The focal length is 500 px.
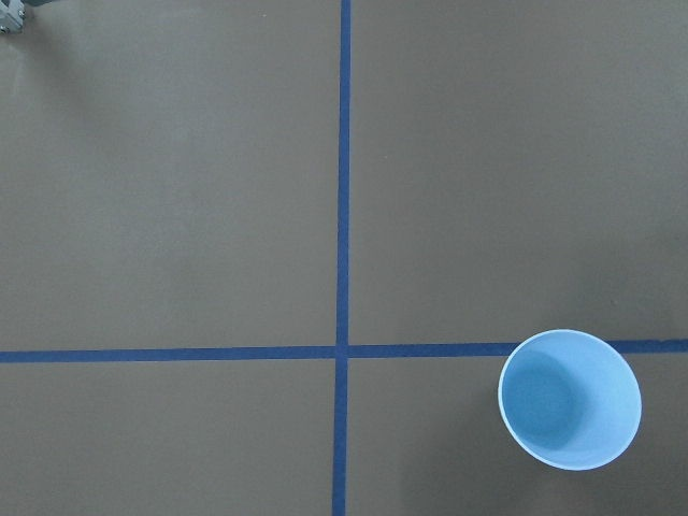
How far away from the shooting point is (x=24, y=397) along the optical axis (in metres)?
0.434

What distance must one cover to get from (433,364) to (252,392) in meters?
0.146

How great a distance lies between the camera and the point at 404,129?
450 millimetres

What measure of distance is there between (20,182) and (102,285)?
0.516ft

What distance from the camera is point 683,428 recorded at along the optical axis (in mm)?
344

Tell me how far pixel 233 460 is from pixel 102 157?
320mm

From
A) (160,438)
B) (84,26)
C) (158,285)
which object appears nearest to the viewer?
(160,438)

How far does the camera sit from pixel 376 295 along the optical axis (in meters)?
0.409

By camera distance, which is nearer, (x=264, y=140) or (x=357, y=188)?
(x=357, y=188)

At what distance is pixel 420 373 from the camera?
1.261 feet

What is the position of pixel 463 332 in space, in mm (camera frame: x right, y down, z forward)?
(93, 57, 388)

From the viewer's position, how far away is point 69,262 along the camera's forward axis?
467 mm

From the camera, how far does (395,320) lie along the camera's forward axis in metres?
0.400

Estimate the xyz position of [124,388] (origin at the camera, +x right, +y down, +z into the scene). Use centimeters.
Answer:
(-18.6, 10.9, 42.1)

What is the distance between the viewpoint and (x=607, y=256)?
387 millimetres

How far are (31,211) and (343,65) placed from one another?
1.111 ft

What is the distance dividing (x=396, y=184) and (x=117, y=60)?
1.103ft

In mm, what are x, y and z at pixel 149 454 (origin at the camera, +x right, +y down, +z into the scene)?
(-156, 156, 401)

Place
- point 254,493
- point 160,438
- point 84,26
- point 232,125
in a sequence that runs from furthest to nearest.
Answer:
point 84,26
point 232,125
point 160,438
point 254,493

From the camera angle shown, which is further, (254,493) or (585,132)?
(585,132)

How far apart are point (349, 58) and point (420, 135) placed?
0.366ft

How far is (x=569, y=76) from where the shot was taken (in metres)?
0.438
